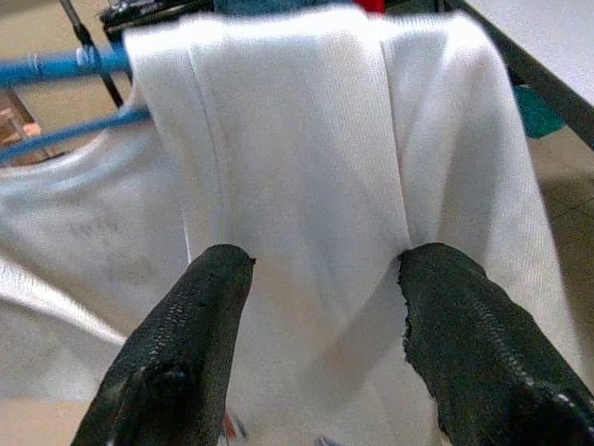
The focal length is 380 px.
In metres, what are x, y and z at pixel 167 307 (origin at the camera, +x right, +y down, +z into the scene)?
(-0.023, 0.015, 0.069)

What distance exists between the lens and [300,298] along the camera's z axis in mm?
116

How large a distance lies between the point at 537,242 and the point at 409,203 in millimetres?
35

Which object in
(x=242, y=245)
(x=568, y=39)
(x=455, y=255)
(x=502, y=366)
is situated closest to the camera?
(x=502, y=366)

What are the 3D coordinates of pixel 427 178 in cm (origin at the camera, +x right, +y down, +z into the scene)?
(3.3, -1.1, 9.5)

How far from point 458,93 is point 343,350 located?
0.086 meters

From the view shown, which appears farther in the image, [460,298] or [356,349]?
[356,349]

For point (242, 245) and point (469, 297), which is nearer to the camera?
point (469, 297)

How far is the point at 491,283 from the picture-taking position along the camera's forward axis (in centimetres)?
7.5

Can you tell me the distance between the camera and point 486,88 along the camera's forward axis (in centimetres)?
8.6

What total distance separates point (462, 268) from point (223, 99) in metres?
0.064

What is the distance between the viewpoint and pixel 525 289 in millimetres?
102

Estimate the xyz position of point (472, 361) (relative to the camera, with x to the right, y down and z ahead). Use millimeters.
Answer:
(30, 24, 65)

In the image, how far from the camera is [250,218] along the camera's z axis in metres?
0.107

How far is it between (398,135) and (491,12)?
30.0 cm

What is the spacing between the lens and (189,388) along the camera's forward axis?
2.37 inches

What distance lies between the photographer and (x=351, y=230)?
100 millimetres

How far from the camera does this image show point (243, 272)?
8.9 centimetres

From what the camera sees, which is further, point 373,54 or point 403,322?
point 403,322

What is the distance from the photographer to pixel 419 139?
90mm

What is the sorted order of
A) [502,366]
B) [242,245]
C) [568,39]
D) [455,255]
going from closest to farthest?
[502,366], [455,255], [242,245], [568,39]

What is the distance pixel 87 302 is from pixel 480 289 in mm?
140
